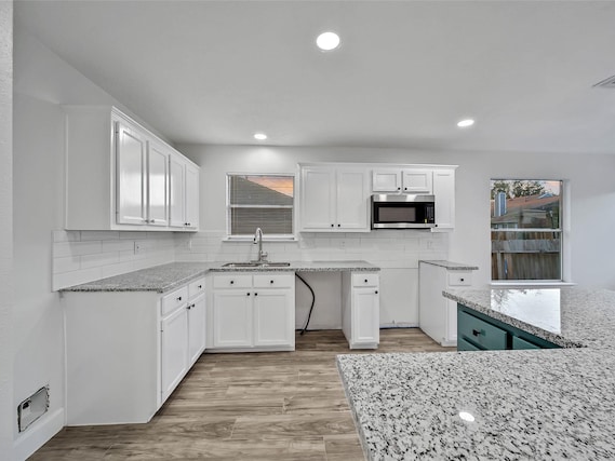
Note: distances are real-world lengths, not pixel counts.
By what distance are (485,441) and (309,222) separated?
325 centimetres

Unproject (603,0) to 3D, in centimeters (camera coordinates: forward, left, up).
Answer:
(148, -151, 117)

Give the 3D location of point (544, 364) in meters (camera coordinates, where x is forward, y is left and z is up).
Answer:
(0.81, -0.66, -0.37)

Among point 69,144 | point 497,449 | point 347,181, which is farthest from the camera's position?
point 347,181

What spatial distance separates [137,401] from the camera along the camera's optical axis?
2.02 meters

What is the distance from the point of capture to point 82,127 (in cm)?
199

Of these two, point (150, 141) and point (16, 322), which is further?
point (150, 141)

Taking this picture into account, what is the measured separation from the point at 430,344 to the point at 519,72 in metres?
2.83

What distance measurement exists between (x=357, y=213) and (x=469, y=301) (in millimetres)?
2315

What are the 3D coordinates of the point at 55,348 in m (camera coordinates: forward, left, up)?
(1.94, 1.65, -0.77)

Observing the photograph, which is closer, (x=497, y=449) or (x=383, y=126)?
(x=497, y=449)

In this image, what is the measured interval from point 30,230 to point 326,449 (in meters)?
2.22

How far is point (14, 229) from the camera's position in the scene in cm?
164

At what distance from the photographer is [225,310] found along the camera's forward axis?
315 centimetres

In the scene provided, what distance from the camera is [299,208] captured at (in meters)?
3.79

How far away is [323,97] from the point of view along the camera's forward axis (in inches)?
101

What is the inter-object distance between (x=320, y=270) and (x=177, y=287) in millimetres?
1445

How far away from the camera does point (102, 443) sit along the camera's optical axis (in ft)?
6.09

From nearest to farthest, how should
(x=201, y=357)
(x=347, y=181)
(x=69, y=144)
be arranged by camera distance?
(x=69, y=144) < (x=201, y=357) < (x=347, y=181)

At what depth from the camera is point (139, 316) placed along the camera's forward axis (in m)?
2.03

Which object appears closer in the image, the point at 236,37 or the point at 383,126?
the point at 236,37

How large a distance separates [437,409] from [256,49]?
2.10 metres

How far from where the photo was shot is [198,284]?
285cm
